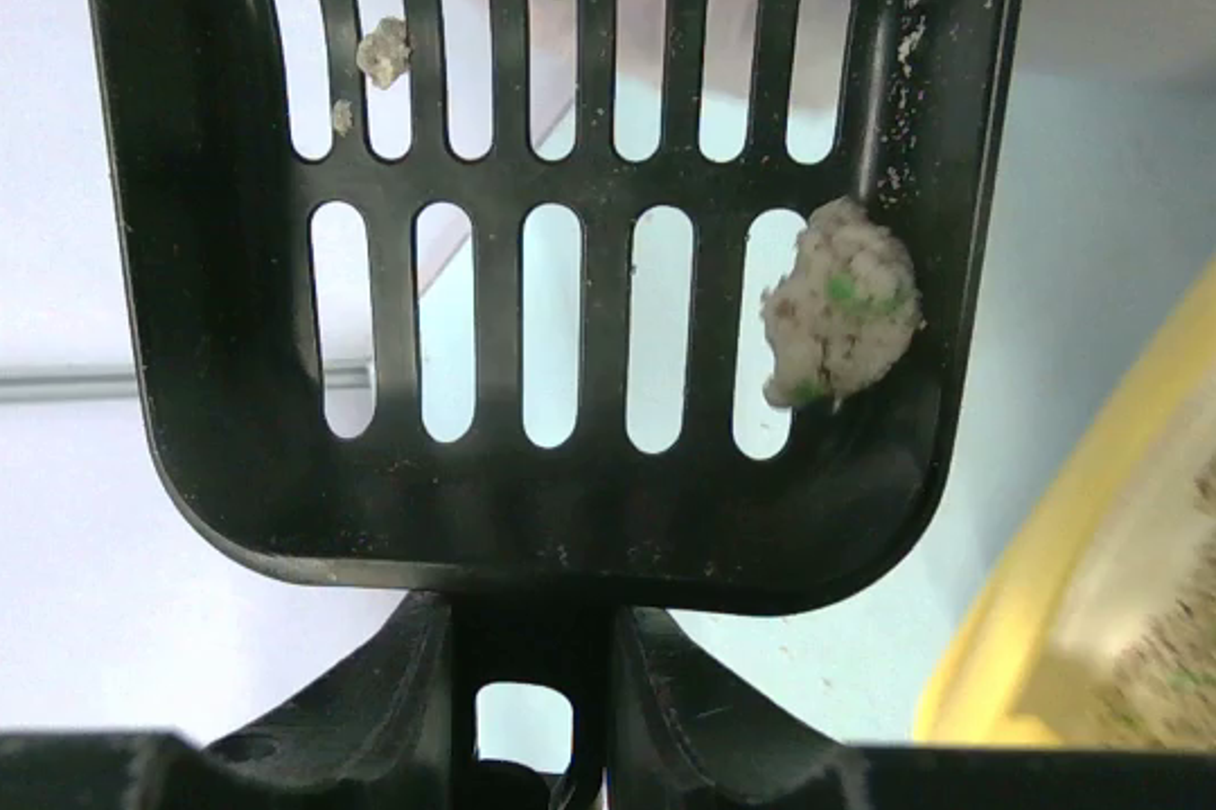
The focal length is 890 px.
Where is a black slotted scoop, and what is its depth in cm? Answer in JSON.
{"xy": [698, 524], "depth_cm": 12.6}
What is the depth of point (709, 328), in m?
0.125
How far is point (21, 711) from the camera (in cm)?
84.6
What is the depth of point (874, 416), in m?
0.123
